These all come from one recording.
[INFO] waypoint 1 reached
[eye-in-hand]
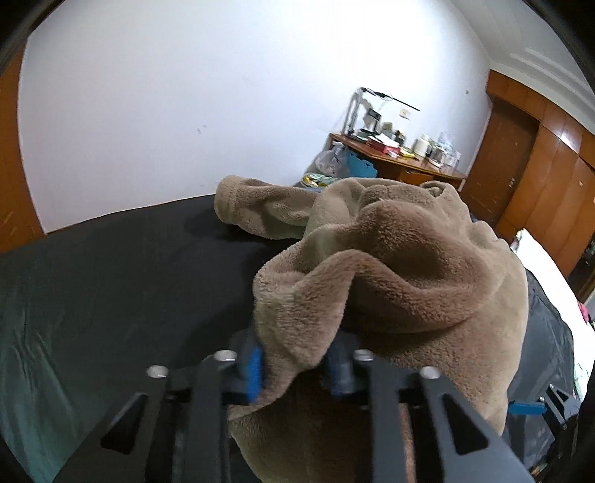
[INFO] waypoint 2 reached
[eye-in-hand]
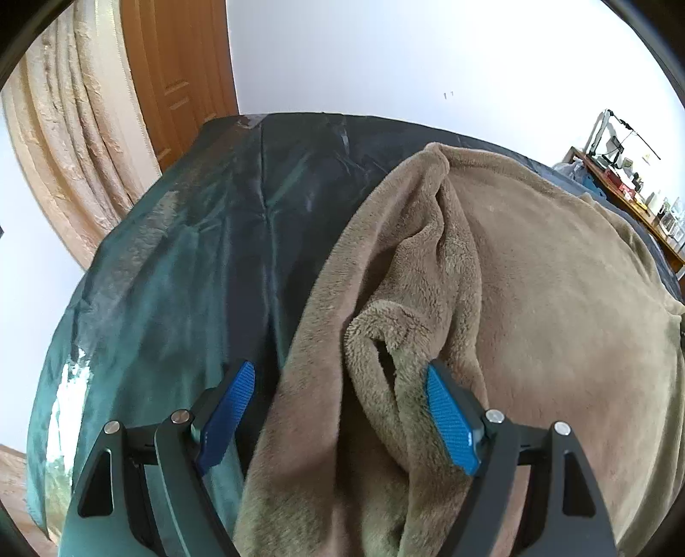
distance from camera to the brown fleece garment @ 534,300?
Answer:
17.2 cm
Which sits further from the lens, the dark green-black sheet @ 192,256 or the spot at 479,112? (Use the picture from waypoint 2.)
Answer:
the spot at 479,112
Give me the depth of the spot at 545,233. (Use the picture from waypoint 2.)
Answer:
21.7 cm
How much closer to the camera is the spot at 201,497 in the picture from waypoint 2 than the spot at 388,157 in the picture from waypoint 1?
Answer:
123.3 cm
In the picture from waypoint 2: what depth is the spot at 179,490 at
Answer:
4.1 cm
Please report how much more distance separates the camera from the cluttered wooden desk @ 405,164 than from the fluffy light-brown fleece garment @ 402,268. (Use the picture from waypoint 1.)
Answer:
123.5 cm
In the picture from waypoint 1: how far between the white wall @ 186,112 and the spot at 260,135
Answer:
46.2 cm
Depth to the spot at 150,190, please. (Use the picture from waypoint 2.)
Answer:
23.2 cm
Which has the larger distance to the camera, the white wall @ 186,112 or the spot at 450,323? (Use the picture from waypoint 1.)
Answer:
the white wall @ 186,112
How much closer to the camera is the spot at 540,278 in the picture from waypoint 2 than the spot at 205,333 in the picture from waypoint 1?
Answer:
4.7 cm
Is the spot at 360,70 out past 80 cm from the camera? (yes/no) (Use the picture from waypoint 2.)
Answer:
yes
